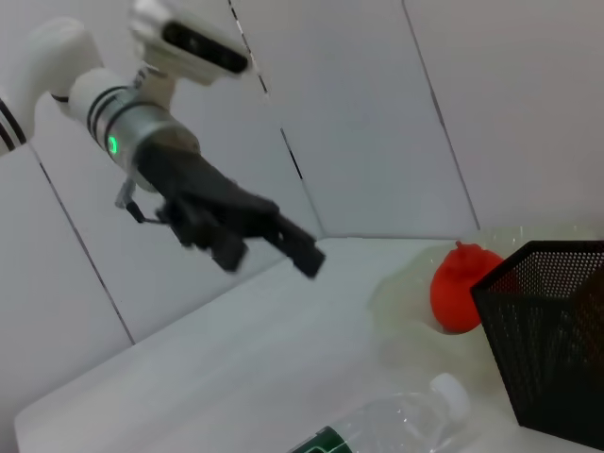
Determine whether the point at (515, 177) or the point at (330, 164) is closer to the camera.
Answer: the point at (515, 177)
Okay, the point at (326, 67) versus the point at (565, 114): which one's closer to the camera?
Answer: the point at (565, 114)
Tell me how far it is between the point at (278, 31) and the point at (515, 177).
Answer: 470 mm
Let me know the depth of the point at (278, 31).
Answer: 940 mm
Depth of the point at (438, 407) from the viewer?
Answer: 463 mm
